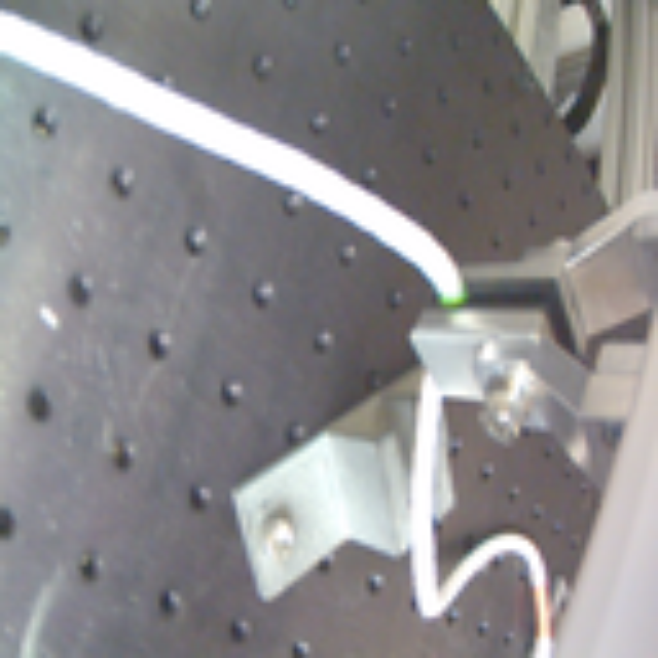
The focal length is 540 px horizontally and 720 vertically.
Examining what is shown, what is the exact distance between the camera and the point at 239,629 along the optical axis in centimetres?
15.7

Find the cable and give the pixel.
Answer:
(259,167)

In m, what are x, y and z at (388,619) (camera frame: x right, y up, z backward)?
(0.024, -0.082, -0.191)

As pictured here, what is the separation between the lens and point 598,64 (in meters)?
0.52

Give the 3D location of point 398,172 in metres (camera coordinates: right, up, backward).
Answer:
(0.028, 0.044, -0.199)

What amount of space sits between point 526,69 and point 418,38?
0.09 meters

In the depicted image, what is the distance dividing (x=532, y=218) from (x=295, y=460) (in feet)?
0.53

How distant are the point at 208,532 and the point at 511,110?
203 mm

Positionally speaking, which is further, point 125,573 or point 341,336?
point 341,336

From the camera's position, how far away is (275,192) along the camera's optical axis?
6.55 inches

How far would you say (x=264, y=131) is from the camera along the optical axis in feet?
0.54

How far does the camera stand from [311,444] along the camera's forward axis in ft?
0.55

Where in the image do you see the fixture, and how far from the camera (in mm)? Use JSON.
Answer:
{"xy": [336, 496], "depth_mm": 174}

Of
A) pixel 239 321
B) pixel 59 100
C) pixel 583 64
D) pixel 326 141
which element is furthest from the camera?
pixel 583 64

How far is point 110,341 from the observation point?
13.5 cm

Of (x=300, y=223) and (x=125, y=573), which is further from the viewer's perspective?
(x=300, y=223)

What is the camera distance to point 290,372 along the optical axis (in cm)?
16.8

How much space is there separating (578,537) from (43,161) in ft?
0.97

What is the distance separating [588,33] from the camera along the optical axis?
3.410 feet
